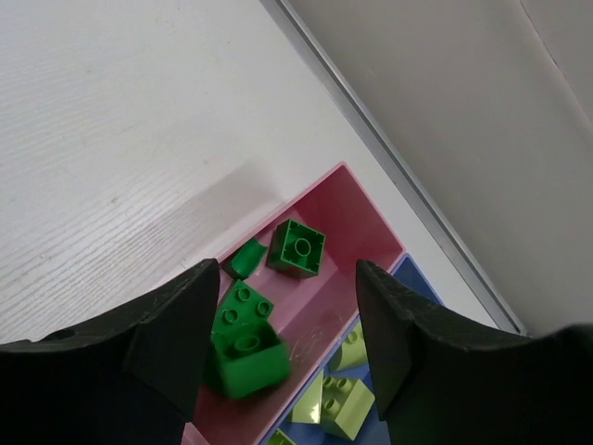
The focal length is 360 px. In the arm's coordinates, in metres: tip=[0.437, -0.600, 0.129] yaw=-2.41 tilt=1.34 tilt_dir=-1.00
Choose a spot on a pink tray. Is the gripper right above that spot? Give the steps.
Pink tray: at (316, 308)
Where the gripper would land: (201, 308)
Error right in the image: about 0.073 m
Error up in the image: about 0.004 m
Image right, in the arm's axes = (cos(yaw), sin(yaw)) = (cos(-2.41), sin(-2.41)) = (-0.744, -0.668)
Image up, in the arm's axes = (-sin(yaw), cos(yaw)) = (0.668, -0.744)
Move = error right * image right + error up * image up = 0.073 * (-0.744, -0.668) + 0.004 * (0.668, -0.744) = (-0.052, -0.052) m
New position = tip + move = (0.437, -0.600) + (-0.052, -0.052) = (0.385, -0.652) m
Distance to move = sqrt((-0.052)^2 + (-0.052)^2) = 0.074 m
Lined up (within 0.02 m)? 0.074 >= 0.02, so no
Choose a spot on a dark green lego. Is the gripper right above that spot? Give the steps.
Dark green lego: at (295, 255)
Where the gripper would land: (201, 308)
Error right in the image: about 0.053 m
Error up in the image: about 0.037 m
Image right, in the arm's axes = (cos(yaw), sin(yaw)) = (cos(-2.41), sin(-2.41)) = (-0.744, -0.668)
Image up, in the arm's axes = (-sin(yaw), cos(yaw)) = (0.668, -0.744)
Move = error right * image right + error up * image up = 0.053 * (-0.744, -0.668) + 0.037 * (0.668, -0.744) = (-0.015, -0.063) m
New position = tip + move = (0.437, -0.600) + (-0.015, -0.063) = (0.422, -0.663) m
Distance to move = sqrt((-0.015)^2 + (-0.063)^2) = 0.065 m
Lined up (within 0.02 m)? 0.065 >= 0.02, so no
